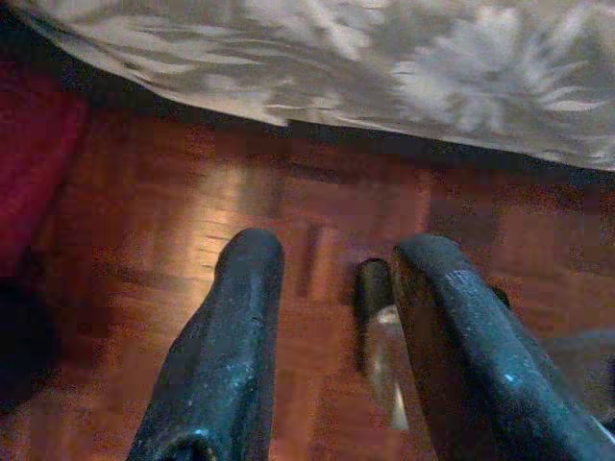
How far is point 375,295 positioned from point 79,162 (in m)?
0.537

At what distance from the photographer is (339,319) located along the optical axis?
66.8 centimetres

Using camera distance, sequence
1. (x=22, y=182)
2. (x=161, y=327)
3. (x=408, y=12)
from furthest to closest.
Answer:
(x=161, y=327) → (x=22, y=182) → (x=408, y=12)

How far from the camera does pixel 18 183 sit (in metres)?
0.541

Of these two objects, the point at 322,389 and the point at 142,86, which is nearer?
the point at 142,86

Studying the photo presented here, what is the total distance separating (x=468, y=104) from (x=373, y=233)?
322mm

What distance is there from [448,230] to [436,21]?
443mm

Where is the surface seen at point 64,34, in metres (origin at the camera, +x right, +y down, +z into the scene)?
(-0.225, -0.184, 0.354)

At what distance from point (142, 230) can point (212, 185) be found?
143 millimetres

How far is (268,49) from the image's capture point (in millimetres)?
336

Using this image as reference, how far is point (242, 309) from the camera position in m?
0.066

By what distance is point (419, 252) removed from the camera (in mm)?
87

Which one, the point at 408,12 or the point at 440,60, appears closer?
the point at 408,12

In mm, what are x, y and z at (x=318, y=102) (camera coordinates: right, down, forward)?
(12, -145, 428)

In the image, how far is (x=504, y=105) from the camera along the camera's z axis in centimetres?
37.0

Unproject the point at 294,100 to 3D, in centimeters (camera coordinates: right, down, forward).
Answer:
(-1.5, -14.9, 43.3)

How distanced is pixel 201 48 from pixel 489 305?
0.356 m

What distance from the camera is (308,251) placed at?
663 millimetres

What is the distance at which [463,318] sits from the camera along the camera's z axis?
6.4 centimetres

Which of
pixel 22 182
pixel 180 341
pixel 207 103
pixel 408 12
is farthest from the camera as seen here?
pixel 22 182

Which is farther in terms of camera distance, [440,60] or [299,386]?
[299,386]

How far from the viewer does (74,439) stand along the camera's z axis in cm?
68.2
